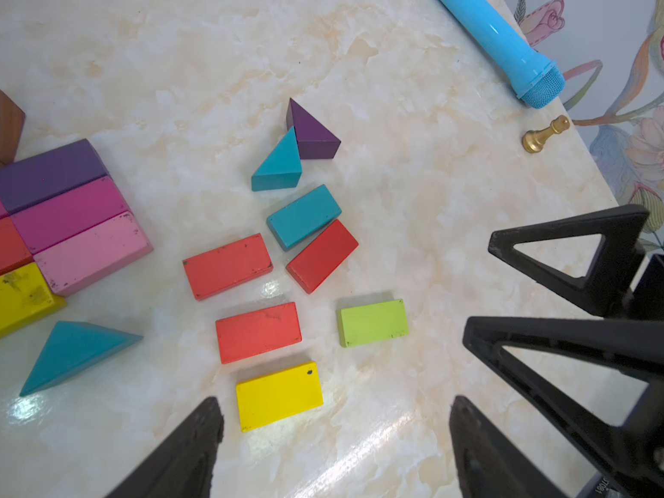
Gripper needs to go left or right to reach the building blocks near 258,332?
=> Left, that's it.
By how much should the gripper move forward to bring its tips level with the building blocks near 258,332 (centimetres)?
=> About 10.6cm, forward only.
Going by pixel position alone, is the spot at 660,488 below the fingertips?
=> Yes.
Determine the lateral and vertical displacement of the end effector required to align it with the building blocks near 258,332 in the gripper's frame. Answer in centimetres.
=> It's 6.0cm to the left and 6.1cm down in the gripper's frame.
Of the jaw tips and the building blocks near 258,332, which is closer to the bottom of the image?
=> The jaw tips are closer to the bottom edge than the building blocks near 258,332.
